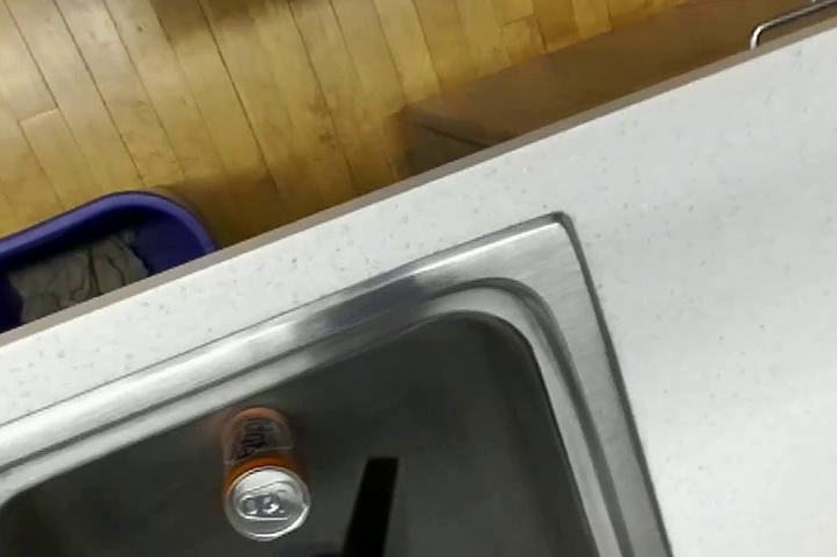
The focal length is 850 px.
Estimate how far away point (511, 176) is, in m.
0.496
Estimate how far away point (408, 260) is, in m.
0.498
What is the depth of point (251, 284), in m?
0.479
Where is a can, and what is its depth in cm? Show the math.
Position in the image: (265, 489)
Opposite edges: (222, 484), (298, 462)
Size in pixels = sqrt((298 - 222)**2 + (484 - 462)**2) = 79 px
Actual size ~ 4.9 cm
Depth = focal length * actual size / size in pixels = 850 * 4.9 / 79 = 52.7 cm
